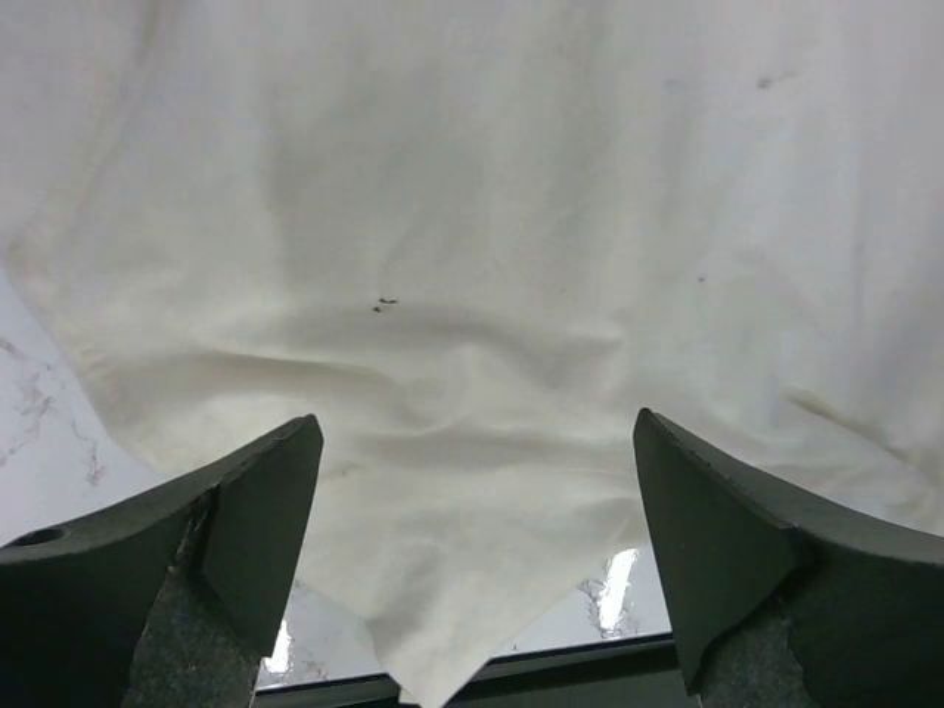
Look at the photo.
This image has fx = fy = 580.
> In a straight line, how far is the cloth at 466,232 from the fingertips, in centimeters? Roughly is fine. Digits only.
9
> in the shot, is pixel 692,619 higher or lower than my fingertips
lower
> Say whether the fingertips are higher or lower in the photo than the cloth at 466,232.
lower
